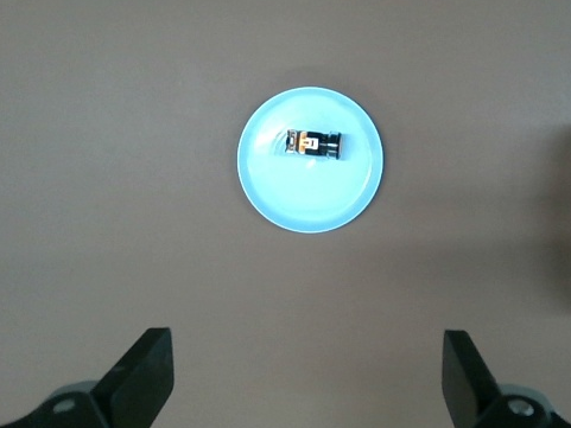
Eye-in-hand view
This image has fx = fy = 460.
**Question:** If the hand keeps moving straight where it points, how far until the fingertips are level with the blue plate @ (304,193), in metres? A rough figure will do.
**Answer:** 0.44

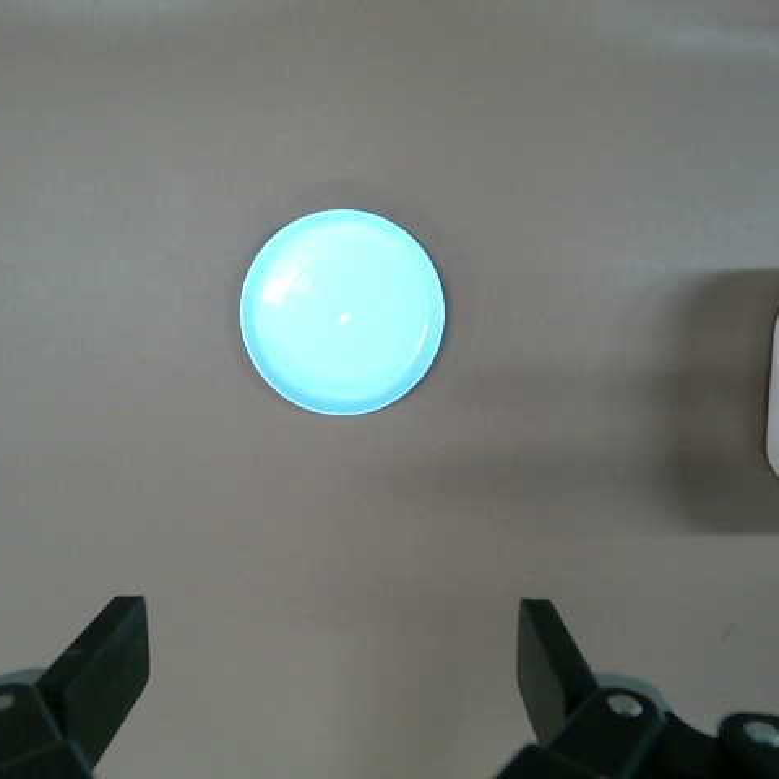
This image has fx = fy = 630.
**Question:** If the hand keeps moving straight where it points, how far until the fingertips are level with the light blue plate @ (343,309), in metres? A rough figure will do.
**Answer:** 0.43

